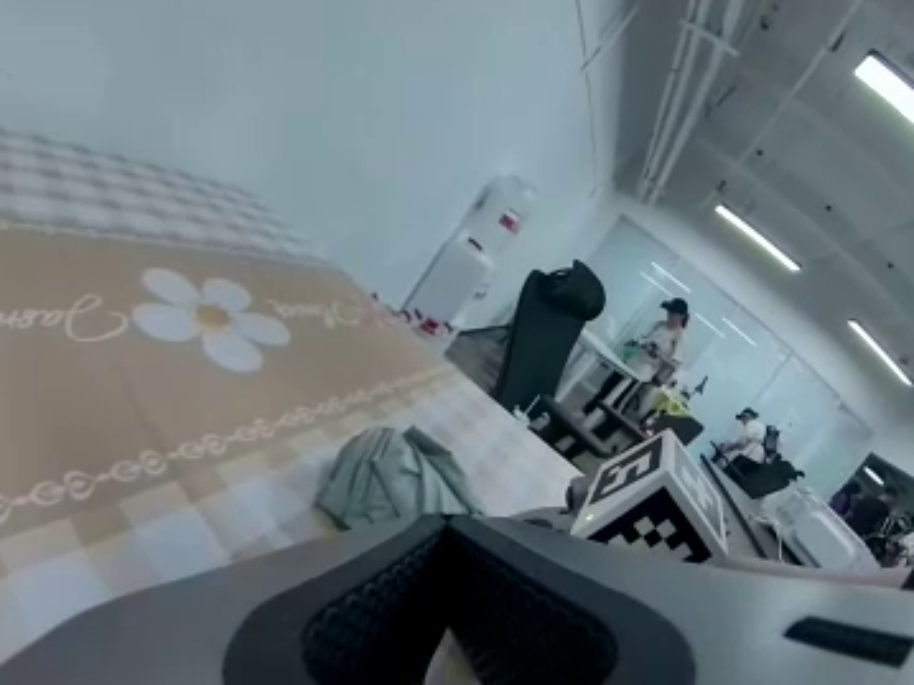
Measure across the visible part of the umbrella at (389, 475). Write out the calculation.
Real span ≈ 10.4 cm
Endpoints: (325, 480), (462, 471)
Span in the image = √((462 − 325)² + (480 − 471)²) = 137 px
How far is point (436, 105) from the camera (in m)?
1.278
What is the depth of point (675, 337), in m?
3.541
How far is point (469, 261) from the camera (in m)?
1.987
